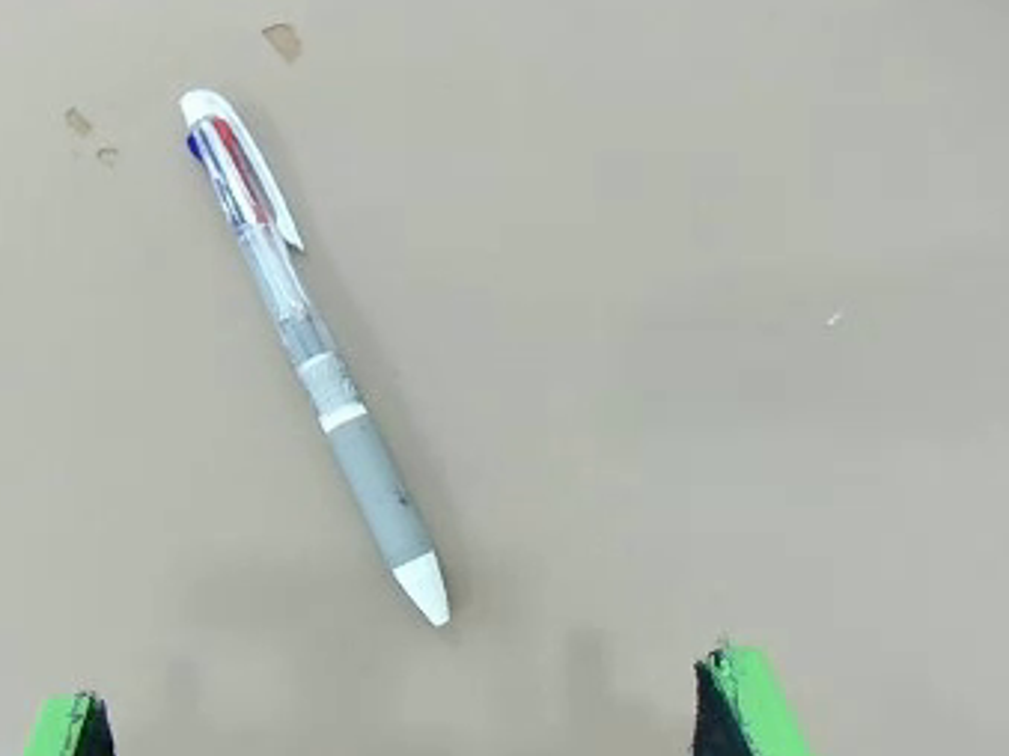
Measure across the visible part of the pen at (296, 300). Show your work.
Physical span ≈ 14.3 cm
Edges: (198, 89), (447, 623)
Span in pixels = √((447 - 198)² + (623 - 89)²) = 589 px
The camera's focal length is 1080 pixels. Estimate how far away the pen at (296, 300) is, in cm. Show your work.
Distance = focal length · physical span / span in pixels = 1080 · 14.3 / 589 = 26.2 cm
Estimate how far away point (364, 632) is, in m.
0.247
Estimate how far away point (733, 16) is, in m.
0.246
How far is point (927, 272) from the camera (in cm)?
23.3
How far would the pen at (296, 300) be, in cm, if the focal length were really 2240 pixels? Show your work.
Distance = focal length · physical span / span in pixels = 2240 · 14.3 / 589 = 54.4 cm
